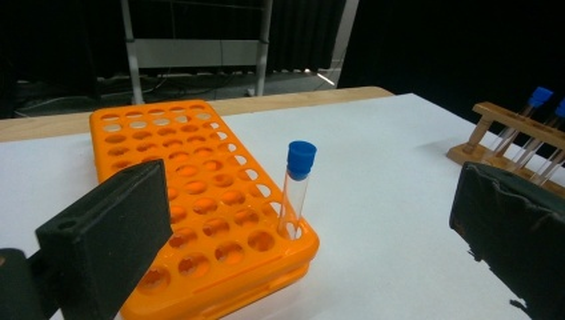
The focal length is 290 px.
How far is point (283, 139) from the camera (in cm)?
39.9
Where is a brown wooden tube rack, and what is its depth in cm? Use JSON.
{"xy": [469, 151], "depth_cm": 41.2}
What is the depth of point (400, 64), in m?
1.313
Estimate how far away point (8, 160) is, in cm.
28.8
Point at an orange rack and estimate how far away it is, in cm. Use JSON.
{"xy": [227, 262], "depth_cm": 18.1}
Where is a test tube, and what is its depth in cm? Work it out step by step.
Position in the image: (300, 148)
Endpoints: (283, 187), (306, 192)
Size in the image = sqrt((306 - 283)^2 + (192 - 187)^2) = 24 px
Physical size: about 1.4 cm
Depth = focal length * physical size / size in the image = 290 * 1.4 / 24 = 16.9 cm
